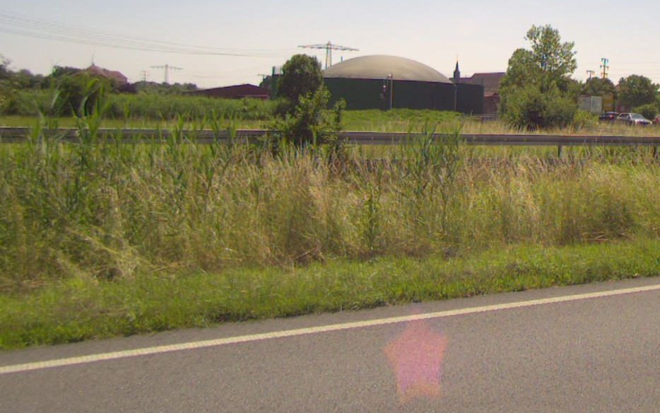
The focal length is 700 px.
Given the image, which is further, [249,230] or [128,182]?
[128,182]

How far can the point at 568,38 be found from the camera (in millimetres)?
72252

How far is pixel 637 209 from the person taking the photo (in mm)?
10099

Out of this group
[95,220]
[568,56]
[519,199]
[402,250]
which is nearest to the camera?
[402,250]

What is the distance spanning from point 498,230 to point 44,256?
5.10 meters

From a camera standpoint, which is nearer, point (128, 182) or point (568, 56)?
point (128, 182)

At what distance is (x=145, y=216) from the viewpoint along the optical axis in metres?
7.92

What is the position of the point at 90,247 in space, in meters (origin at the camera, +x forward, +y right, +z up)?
(7.75, -2.38, -0.37)

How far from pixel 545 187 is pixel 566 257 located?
8.05ft

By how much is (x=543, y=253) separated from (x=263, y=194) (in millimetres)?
3789

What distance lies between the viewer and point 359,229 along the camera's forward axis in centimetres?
847

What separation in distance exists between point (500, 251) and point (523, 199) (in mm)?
2480

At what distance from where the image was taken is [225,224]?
8239mm

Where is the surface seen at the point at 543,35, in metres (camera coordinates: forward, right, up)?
(73.21, 23.53, 18.04)

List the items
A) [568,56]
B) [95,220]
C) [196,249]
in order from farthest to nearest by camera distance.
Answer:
[568,56], [95,220], [196,249]

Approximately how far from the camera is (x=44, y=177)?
8.81 meters

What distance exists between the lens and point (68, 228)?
311 inches

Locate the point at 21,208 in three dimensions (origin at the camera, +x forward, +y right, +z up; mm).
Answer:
(7505, -2942, 18)

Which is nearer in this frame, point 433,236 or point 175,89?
point 433,236

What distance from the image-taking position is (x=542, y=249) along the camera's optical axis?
308 inches

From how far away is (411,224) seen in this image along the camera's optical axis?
864cm

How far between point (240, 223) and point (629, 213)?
570 cm

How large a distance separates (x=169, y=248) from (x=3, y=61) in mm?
9792
